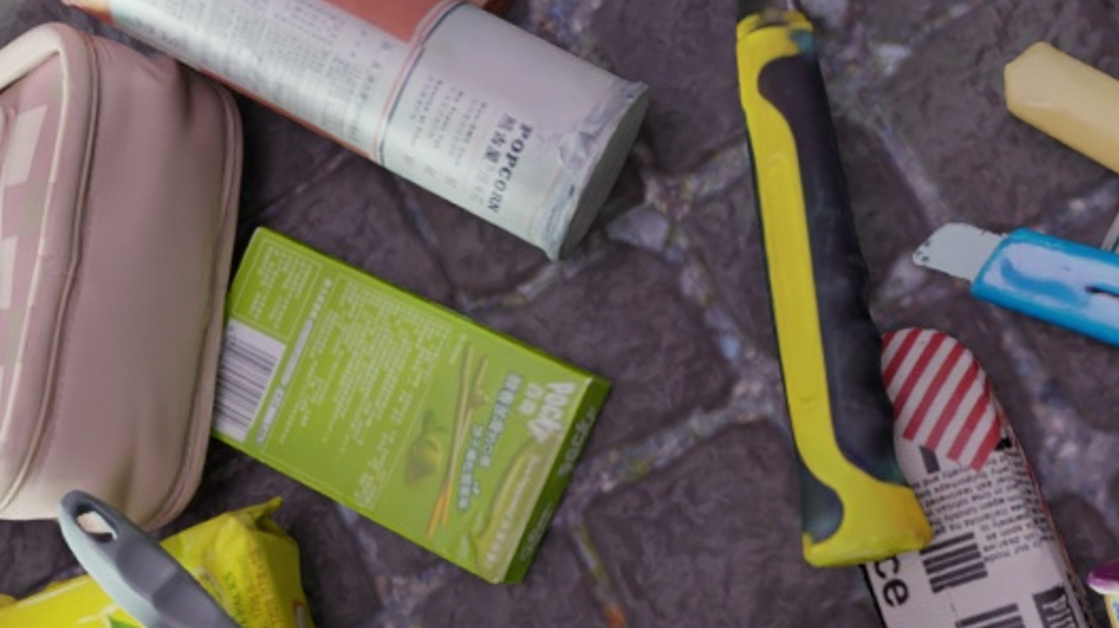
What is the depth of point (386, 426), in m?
0.736
